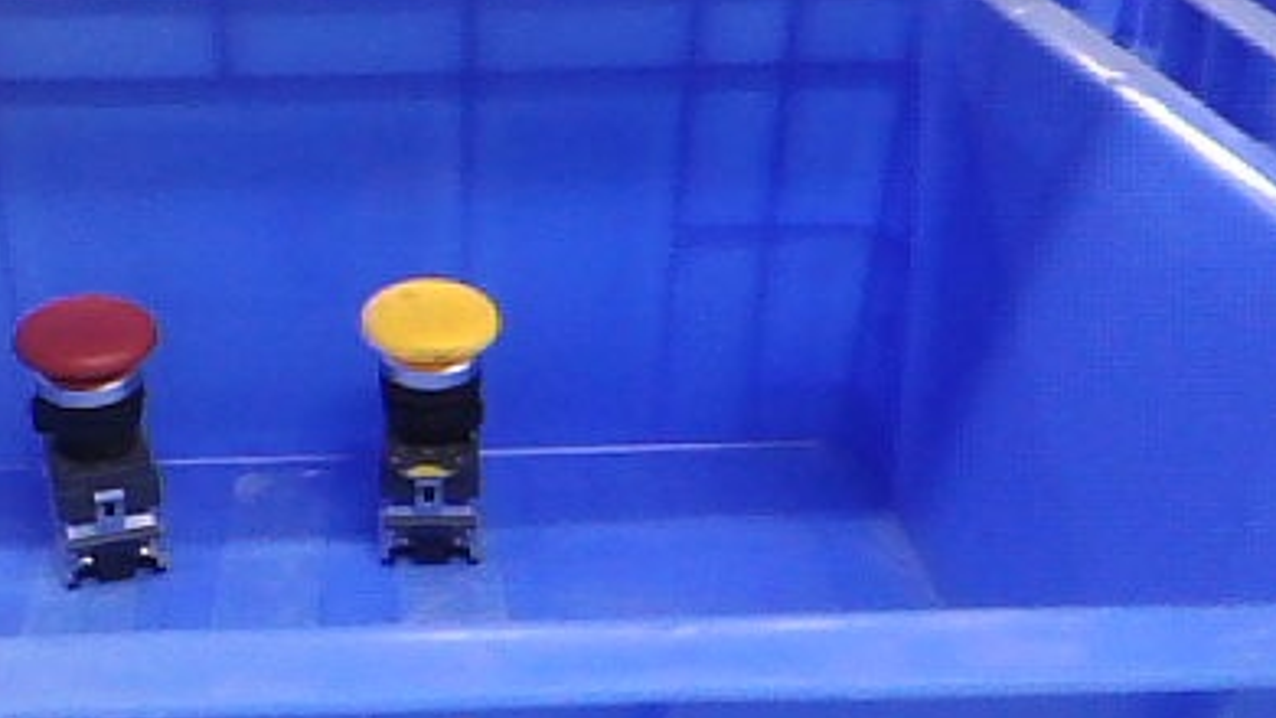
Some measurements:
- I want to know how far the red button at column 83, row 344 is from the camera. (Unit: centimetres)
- 39.3 centimetres
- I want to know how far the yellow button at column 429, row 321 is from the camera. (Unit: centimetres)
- 40.1 centimetres
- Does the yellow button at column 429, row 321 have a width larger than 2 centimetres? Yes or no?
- yes
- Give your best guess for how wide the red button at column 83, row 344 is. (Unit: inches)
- 1.3 inches
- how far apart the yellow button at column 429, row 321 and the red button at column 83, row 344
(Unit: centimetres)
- 8.6 centimetres
